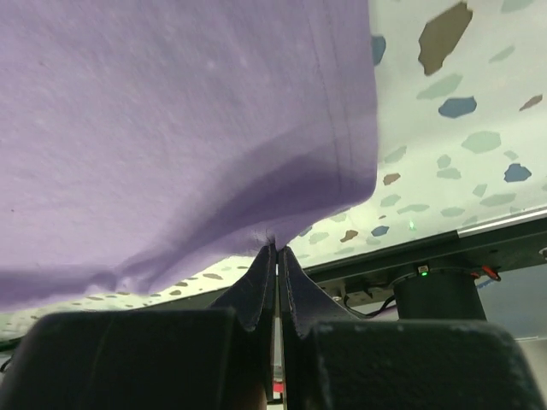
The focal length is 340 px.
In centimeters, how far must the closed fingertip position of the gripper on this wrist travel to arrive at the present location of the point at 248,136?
5.3

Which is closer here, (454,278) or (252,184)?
(252,184)

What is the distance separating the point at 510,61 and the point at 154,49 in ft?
0.426

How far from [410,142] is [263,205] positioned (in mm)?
87

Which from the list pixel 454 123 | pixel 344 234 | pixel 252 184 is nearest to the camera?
pixel 454 123

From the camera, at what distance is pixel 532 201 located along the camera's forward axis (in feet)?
0.689

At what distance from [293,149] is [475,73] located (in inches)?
3.15

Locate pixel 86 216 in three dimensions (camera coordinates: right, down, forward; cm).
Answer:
(-12.2, 0.4, 20.9)

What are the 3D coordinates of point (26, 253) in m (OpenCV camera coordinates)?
(-0.187, 0.032, 0.245)

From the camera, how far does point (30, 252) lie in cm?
24.6

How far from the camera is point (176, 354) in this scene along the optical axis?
31mm

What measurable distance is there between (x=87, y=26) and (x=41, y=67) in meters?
0.028

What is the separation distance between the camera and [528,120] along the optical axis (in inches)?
5.90

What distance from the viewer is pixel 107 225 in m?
0.219

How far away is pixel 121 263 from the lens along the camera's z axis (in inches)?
10.62

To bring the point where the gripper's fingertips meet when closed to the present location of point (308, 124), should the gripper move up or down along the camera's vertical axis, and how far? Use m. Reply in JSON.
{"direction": "up", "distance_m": 0.056}

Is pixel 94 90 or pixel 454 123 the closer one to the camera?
pixel 94 90

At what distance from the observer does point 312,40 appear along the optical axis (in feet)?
0.377

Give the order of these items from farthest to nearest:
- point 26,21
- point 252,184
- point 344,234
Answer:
point 344,234
point 252,184
point 26,21

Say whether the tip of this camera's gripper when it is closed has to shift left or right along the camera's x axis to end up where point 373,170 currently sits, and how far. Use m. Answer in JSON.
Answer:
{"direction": "right", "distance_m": 0.050}

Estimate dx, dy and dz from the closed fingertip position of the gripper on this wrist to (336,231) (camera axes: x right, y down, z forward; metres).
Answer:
(0.041, -0.003, 0.091)

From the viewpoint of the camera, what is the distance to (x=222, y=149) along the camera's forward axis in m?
0.160

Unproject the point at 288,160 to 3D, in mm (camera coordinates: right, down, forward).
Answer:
(4, -25, 167)

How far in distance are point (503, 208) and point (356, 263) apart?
116 millimetres

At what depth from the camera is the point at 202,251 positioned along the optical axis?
0.800ft

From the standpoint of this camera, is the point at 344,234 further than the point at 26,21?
Yes

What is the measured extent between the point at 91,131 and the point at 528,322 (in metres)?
0.606
